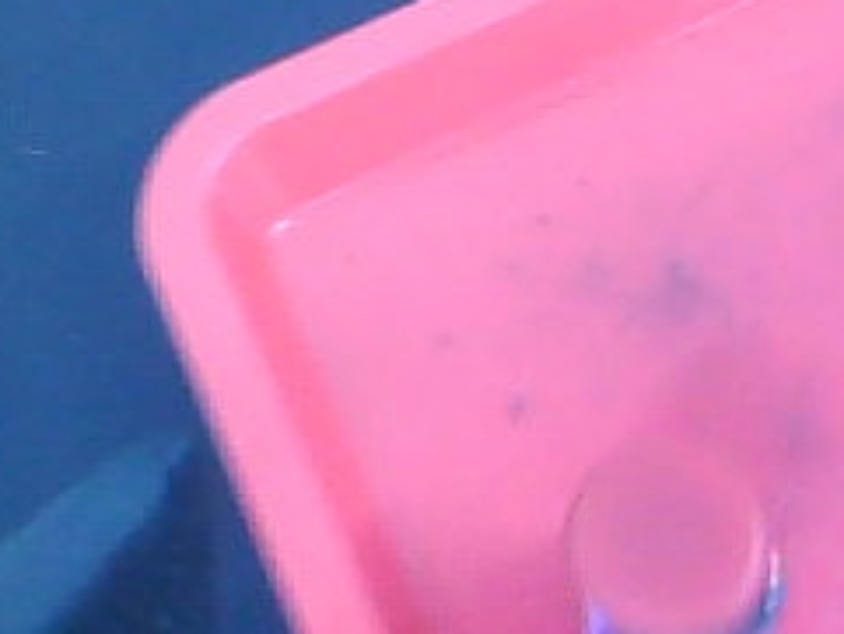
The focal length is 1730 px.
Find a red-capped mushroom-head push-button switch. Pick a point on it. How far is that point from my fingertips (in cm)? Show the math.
Where the fingertips would meet: pixel (643, 542), depth ≈ 12.0 cm
Red-capped mushroom-head push-button switch: pixel (670, 572), depth ≈ 32.0 cm
Ahead = object depth - fingertip depth = 32.0 - 12.0 = 20.0 cm
Right of the fingertips ≈ 0.6 cm
Down from the fingertips ≈ 5.5 cm
Distance = √(ahead² + right² + down²) = √(20.0² + 0.6² + 5.5²) = 20.8 cm
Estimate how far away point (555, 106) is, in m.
0.453
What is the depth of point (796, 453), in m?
0.406
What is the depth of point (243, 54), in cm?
47.0
